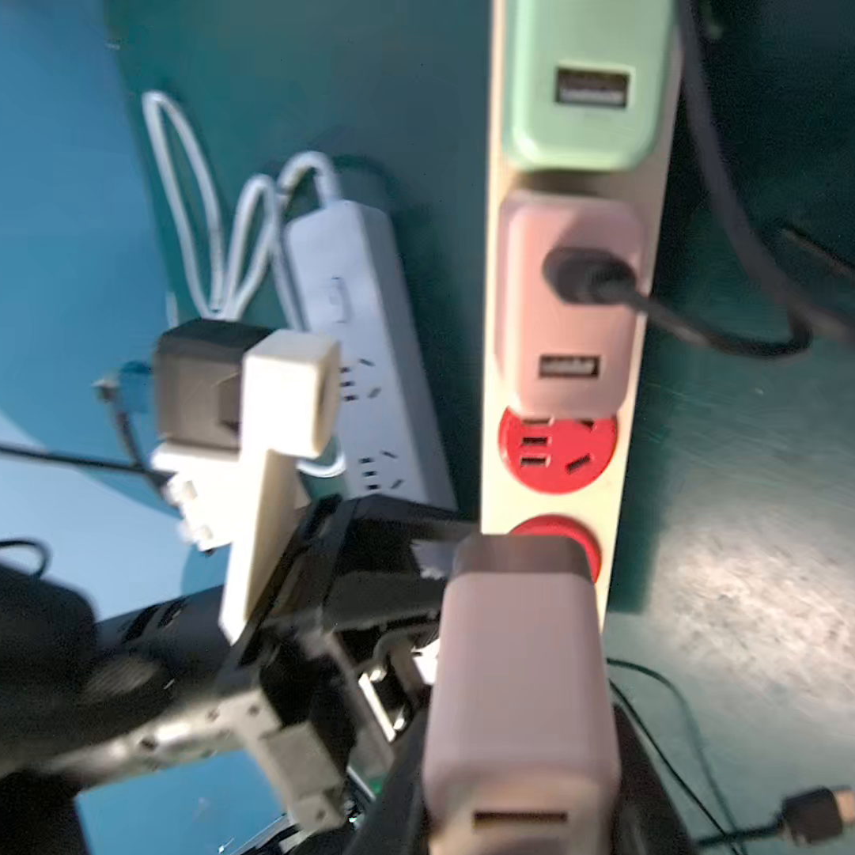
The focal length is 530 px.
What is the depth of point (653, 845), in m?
0.064
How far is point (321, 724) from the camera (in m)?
0.160
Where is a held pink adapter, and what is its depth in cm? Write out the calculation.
Pixel: (517, 700)
Edges: (426, 734), (617, 735)
Span in the image = √((617 - 426)² + (735 - 734)²) = 191 px
Physical span ≈ 2.5 cm
Distance = focal length · physical span / span in the image = 530 · 2.5 / 191 = 6.9 cm
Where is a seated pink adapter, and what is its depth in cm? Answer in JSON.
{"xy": [572, 304], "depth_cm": 11.9}
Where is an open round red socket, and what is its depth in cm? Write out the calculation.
Pixel: (559, 452)
Edges: (500, 451), (612, 458)
Span in the image = √((612 - 500)² + (458 - 451)²) = 112 px
Physical span ≈ 3.3 cm
Distance = focal length · physical span / span in the image = 530 · 3.3 / 112 = 15.6 cm
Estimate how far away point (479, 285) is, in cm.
22.0
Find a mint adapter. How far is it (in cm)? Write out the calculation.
Pixel: (588, 81)
Edges: (504, 82), (665, 86)
Span in the image = √((665 - 504)² + (86 - 82)²) = 161 px
Physical span ≈ 3.2 cm
Distance = focal length · physical span / span in the image = 530 · 3.2 / 161 = 10.5 cm
